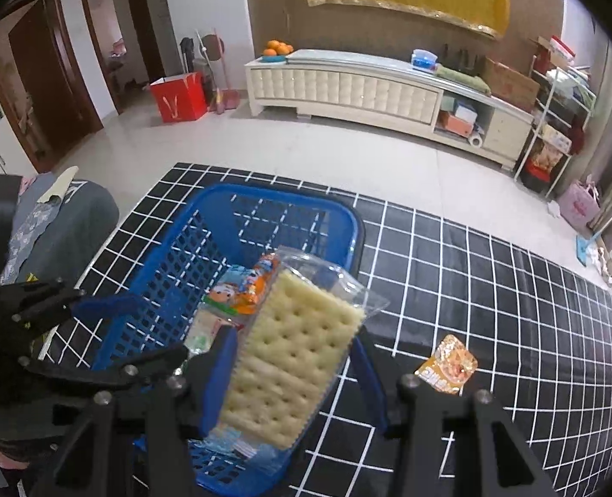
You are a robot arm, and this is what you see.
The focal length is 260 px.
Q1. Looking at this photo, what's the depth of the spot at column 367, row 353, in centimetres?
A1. Approx. 9.4 cm.

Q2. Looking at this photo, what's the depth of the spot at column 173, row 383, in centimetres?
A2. Approx. 7.0 cm.

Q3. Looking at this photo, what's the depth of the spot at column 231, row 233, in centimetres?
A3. Approx. 27.8 cm.

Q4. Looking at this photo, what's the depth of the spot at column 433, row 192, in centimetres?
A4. Approx. 100.6 cm.

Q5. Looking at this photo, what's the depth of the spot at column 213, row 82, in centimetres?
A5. Approx. 145.5 cm.

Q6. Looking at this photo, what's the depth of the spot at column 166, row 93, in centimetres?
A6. Approx. 129.9 cm.

